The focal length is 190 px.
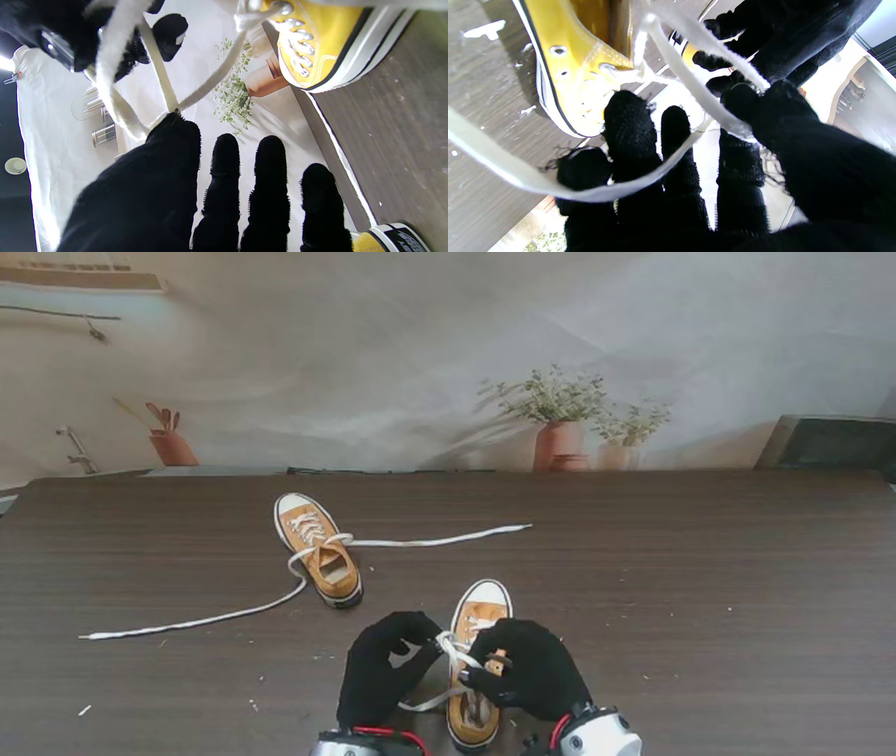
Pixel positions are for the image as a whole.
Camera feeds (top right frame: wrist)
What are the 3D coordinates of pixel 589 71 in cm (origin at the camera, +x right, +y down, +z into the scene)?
(-5.3, -3.8, 12.4)

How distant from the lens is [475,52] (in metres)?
0.111

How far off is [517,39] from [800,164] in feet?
0.562

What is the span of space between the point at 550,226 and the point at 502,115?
0.362 metres

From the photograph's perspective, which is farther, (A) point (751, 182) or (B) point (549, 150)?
(B) point (549, 150)

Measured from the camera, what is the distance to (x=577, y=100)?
16.1cm

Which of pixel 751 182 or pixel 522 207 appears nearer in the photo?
pixel 751 182

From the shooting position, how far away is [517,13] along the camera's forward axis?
0.370ft

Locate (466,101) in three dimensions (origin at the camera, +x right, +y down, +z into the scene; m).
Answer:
(-0.142, -0.019, 0.131)

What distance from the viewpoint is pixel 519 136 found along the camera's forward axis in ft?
0.679

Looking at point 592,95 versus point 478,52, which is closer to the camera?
point 478,52

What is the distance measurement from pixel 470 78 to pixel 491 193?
0.199 m

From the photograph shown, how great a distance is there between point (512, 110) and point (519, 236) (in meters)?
0.394

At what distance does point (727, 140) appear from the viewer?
0.112 metres

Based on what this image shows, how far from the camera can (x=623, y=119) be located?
0.078 metres

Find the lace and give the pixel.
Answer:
(616, 190)

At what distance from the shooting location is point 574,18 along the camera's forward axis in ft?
0.275

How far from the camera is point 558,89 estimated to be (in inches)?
5.46
